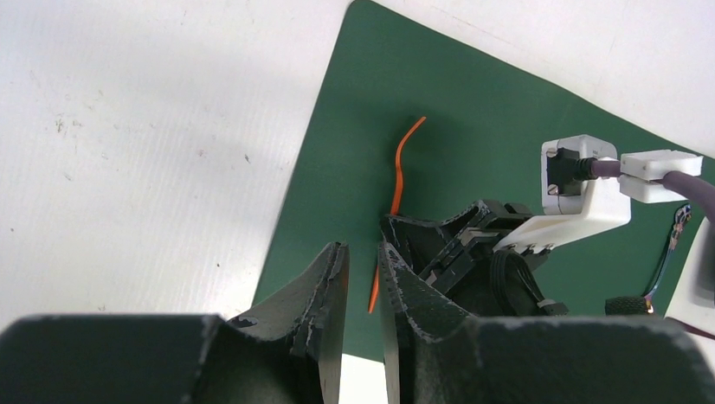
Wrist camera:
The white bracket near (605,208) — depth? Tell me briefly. 18.0 cm, roughly.
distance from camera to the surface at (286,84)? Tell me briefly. 30.8 cm.
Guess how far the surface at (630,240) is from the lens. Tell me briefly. Maybe 39.3 cm.
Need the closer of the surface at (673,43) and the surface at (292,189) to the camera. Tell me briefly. The nearer one is the surface at (292,189).
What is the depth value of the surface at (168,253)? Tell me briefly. Roughly 30.6 cm.
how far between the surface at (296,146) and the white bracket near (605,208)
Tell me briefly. I get 22.5 cm.
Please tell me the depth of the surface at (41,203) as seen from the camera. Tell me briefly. Roughly 28.6 cm from the viewpoint.
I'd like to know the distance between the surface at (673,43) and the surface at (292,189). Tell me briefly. About 41.5 cm, straight-line.
